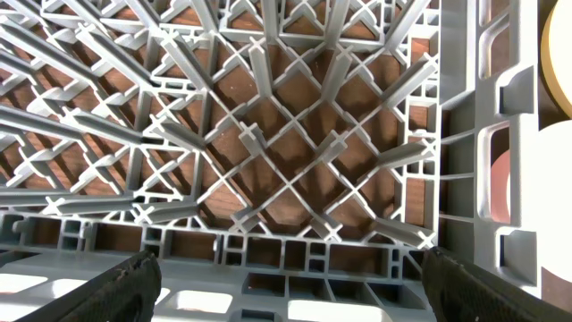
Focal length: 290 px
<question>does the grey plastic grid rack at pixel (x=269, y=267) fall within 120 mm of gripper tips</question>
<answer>Nope</answer>
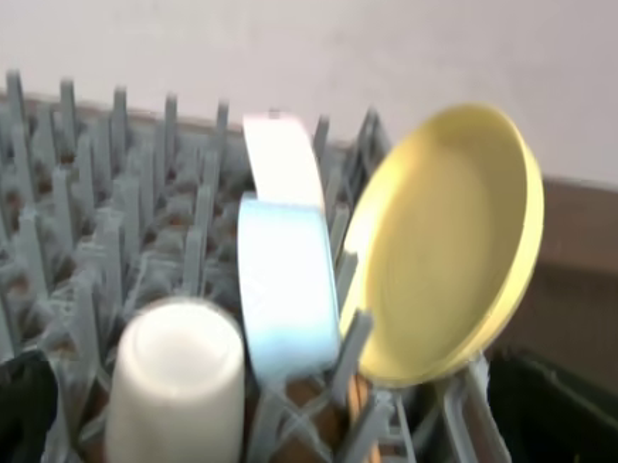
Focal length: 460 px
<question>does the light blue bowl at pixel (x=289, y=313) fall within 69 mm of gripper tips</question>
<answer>Nope</answer>
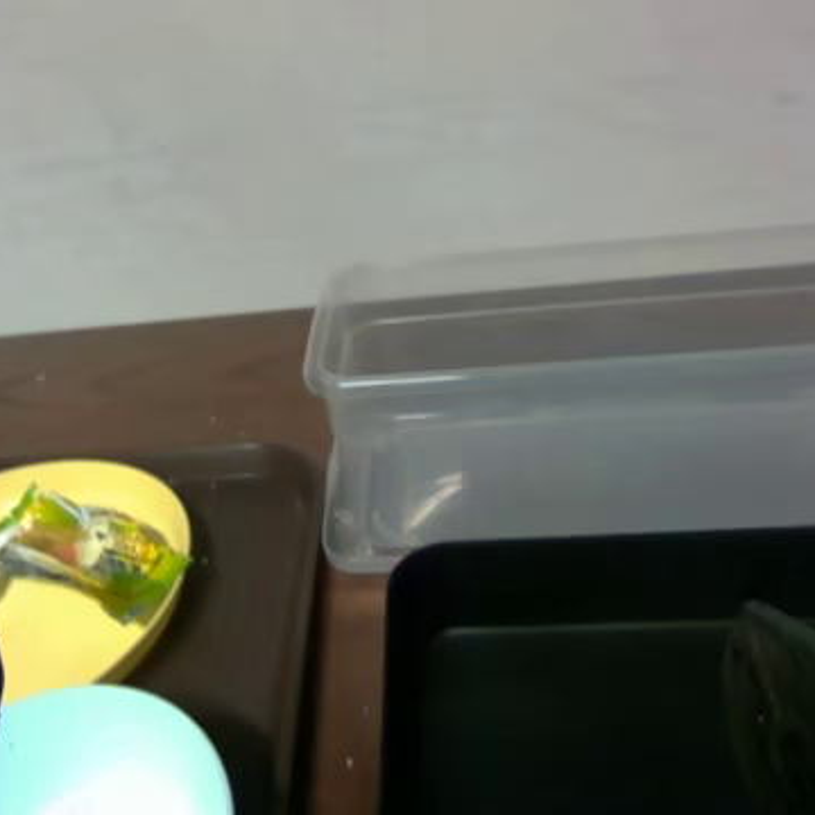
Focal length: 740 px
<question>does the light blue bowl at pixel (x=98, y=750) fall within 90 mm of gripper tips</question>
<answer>Nope</answer>
